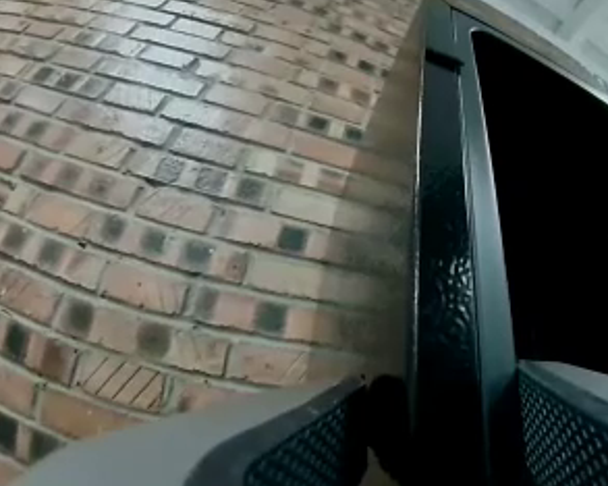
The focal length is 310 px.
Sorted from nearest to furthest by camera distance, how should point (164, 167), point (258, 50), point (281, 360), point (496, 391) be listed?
1. point (496, 391)
2. point (281, 360)
3. point (164, 167)
4. point (258, 50)

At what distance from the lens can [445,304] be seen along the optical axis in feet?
0.319

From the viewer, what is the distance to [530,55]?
0.160m

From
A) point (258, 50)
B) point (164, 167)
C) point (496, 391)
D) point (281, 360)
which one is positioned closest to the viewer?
point (496, 391)

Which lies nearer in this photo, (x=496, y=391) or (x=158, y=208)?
(x=496, y=391)

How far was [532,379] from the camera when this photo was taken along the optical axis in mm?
78

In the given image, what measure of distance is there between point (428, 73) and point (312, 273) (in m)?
0.365

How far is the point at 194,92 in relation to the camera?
0.583m

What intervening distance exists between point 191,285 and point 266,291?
9.9 cm

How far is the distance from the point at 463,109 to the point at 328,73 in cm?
61.1

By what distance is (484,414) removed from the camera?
0.085 metres

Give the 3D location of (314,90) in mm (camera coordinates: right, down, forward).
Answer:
(5, -309, 621)

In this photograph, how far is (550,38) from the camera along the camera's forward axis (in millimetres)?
1159

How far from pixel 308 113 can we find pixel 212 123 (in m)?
0.174

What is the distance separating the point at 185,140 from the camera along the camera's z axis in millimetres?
539

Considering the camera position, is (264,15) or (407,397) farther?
(264,15)

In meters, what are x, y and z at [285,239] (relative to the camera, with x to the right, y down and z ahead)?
(-0.027, -0.005, 0.487)

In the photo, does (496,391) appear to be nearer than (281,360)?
Yes

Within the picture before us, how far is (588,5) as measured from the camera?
0.990 metres

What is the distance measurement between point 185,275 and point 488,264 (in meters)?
0.422

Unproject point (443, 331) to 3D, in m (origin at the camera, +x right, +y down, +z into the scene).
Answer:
(0.043, 0.030, 0.095)

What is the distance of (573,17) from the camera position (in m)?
1.110

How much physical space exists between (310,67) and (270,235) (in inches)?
15.87
